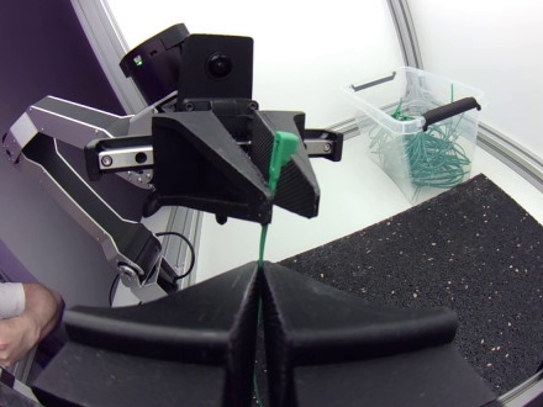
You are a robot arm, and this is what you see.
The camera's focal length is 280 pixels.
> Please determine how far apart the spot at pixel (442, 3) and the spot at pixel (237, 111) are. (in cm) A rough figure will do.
62 centimetres
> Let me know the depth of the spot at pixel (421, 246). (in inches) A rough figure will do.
15 inches
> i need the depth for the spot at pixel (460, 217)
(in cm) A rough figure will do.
38 centimetres
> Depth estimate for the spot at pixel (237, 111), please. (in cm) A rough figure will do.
16 centimetres
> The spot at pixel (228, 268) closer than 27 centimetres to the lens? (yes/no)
No
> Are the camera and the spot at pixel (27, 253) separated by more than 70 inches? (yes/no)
No
